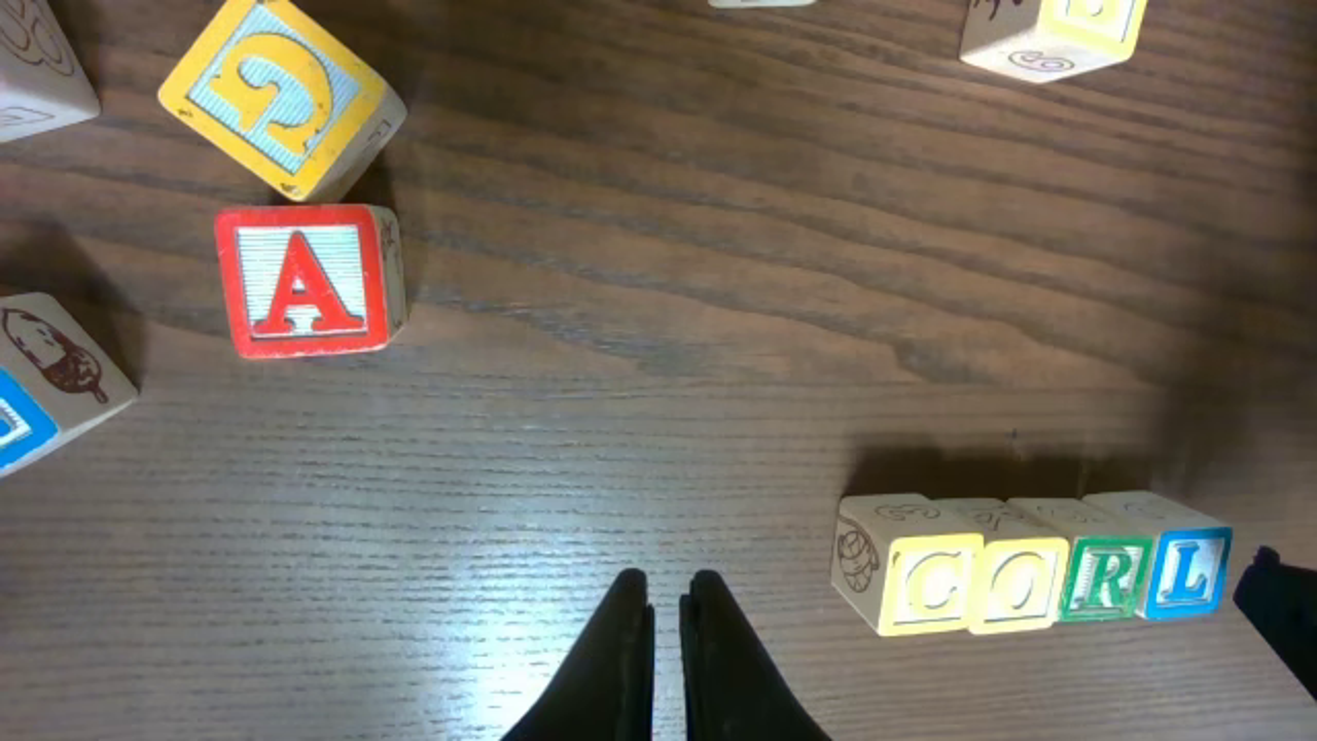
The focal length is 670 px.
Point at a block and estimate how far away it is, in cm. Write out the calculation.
Pixel: (276, 93)
Edges: (239, 159), (333, 37)
Apparent size = sqrt((333 - 239)^2 + (159 - 37)^2) = 154 px
True size: about 3.0 cm
Depth = focal length * true size / apparent size = 670 * 3.0 / 154 = 13.1 cm
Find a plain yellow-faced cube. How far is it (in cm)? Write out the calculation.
Pixel: (1025, 548)
Edges: (1002, 503), (1013, 630)
Apparent size = sqrt((1013 - 1002)^2 + (630 - 503)^2) = 127 px
True size: about 3.8 cm
Depth = focal length * true size / apparent size = 670 * 3.8 / 127 = 20.0 cm
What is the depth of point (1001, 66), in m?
0.188
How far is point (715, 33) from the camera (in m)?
0.172
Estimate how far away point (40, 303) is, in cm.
14.3
